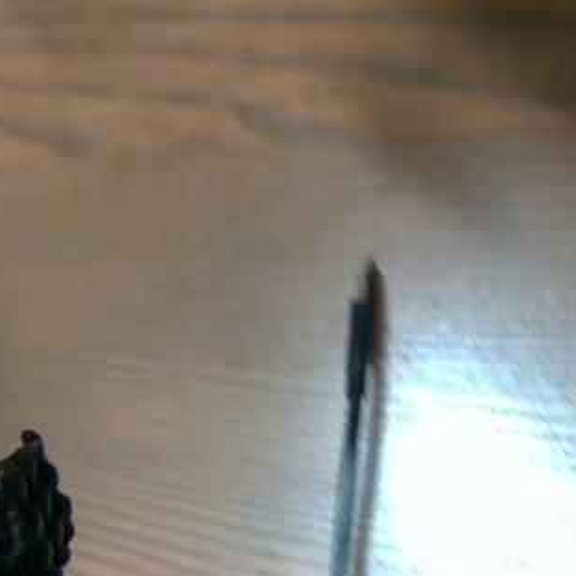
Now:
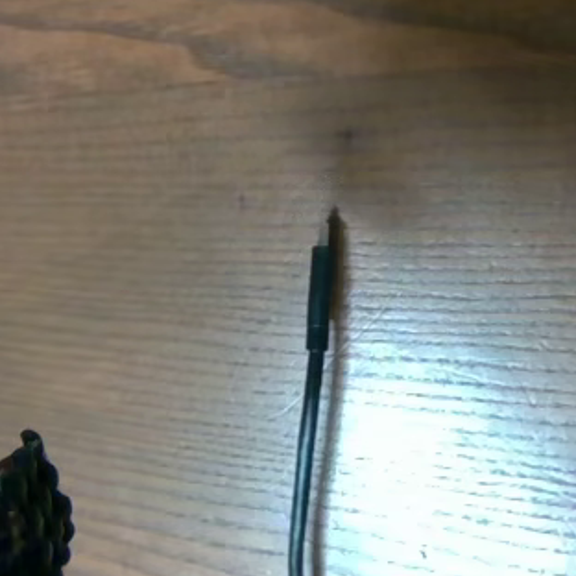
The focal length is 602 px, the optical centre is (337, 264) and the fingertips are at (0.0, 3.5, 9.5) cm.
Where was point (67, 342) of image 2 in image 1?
[127, 380]
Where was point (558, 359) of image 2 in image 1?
out of view
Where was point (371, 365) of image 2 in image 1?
[410, 409]
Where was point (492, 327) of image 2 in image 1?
[526, 376]
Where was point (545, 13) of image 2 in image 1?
[572, 77]
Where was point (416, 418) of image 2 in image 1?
[454, 460]
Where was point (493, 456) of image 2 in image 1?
[530, 501]
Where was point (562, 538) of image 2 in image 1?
out of view
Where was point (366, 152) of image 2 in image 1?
[400, 209]
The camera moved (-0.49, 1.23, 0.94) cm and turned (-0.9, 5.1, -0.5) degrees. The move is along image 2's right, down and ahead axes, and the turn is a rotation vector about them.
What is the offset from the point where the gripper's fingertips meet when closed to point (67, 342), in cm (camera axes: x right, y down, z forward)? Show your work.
In image 1: (127, 380)
Lens distortion: small
Without the rotation = (127, 380) rotated by (0.9, -5.1, 0.5) degrees = (65, 372)
Parallax in y = 372 − 342 = 30 px
Pixels from centre = 372 − 264 = 108 px
Depth = (focal length × move down − pixels from centre × move ahead) / parallax = (602 × 1.23 − 108 × 0.94) / 30 = (740.46 − 101.52) / 30 = 638.94 / 30 = 21.3 cm
Right of the camera = (x − centre x) × depth / focal length = (67 − 337) × 21.3 / 602 = -9.6 cm
Down from the camera = (y − centre y) × depth / focal length = (342 − 264) × 21.3 / 602 = 2.8 cm
From the fingertips = (right, down, depth) − fingertips = (-9.6, 2.8, 21.3) − (0.0, 3.5, 9.5) = (-9.6, -0.7, 11.8) cm
Would the fingertips close on that exact spot? no
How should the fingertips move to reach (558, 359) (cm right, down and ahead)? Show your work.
In image 1: out of view, so can't triangulate
Estimated depth ≈ 16.3 cm
Right of the camera = (x − centre x) × depth / focal length = (558 − 337) × 16.3 / 602 = 6.0 cm
Down from the camera = (y − centre y) × depth / focal length = (359 − 264) × 16.3 / 602 = 2.6 cm
From the fingertips = (right, down, depth) − fingertips = (6.0, 2.6, 16.3) − (0.0, 3.5, 9.5) = (6.0, -0.9, 6.8) cm
Would the fingertips close on that exact spot? no
